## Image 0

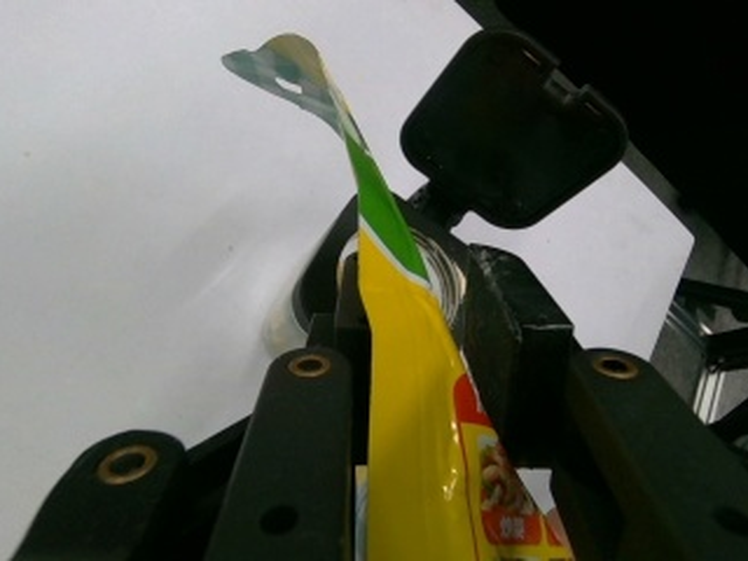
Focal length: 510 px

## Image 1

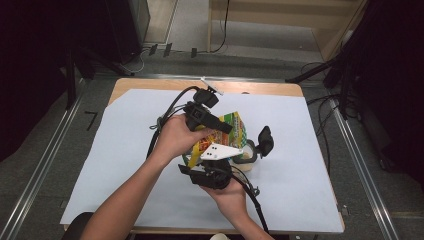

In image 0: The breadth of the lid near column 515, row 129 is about 7.2 centimeters.
